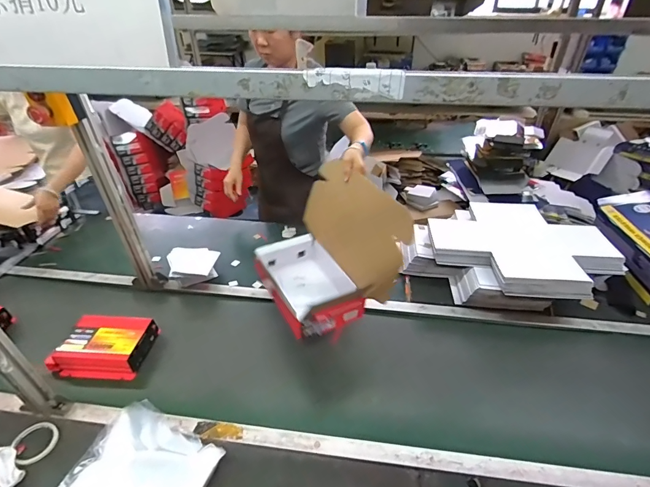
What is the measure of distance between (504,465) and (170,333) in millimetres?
927

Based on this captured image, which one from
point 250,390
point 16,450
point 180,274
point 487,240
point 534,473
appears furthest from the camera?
point 487,240

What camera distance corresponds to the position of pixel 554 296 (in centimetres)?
104.2

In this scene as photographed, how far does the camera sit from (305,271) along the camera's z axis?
1.13 m

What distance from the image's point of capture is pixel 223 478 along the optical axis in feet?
2.38

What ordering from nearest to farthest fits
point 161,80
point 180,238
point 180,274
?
point 161,80 → point 180,274 → point 180,238

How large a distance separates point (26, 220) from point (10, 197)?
0.20m

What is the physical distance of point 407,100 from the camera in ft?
1.03

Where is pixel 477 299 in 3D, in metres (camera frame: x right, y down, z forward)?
(0.483, 0.178, 1.117)

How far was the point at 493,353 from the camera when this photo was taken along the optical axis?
1.15 metres

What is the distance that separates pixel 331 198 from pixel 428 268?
1.450ft

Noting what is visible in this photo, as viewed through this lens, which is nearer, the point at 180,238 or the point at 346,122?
the point at 346,122

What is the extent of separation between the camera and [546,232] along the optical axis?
1.28 m

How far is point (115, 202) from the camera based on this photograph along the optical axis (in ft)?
3.46

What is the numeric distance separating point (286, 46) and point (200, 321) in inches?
36.36

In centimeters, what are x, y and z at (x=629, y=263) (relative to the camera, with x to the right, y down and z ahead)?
(102.5, 6.7, 117.6)

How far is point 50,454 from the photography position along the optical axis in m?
0.81

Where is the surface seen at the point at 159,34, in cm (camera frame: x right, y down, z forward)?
(-14.9, -18.8, 33.2)

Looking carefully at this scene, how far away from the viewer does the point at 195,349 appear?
3.460 feet

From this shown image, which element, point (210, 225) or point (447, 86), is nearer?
point (447, 86)

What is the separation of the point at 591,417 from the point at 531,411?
0.599 ft

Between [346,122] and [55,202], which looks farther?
[55,202]

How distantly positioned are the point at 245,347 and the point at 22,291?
82.9 centimetres
